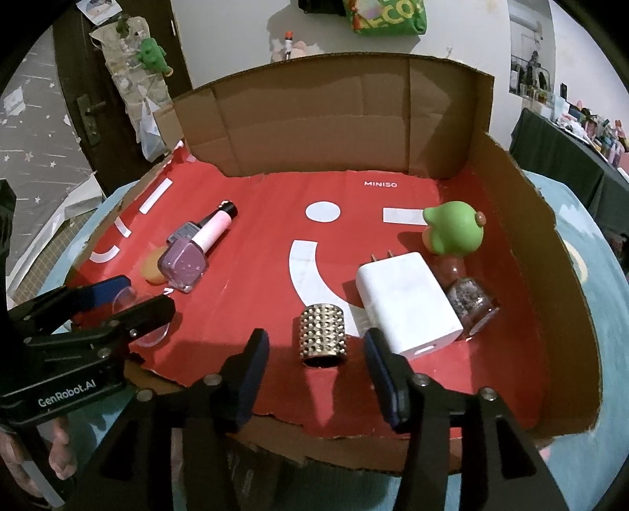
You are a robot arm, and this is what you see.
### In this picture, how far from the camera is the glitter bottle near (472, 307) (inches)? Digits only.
4.5

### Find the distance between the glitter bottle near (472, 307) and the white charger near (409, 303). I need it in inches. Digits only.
1.5

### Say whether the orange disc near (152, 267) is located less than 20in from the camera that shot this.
yes

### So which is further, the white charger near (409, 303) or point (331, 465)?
white charger near (409, 303)

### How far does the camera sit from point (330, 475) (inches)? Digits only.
2.6

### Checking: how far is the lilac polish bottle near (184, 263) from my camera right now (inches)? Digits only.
6.6

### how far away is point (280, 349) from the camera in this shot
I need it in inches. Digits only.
5.6

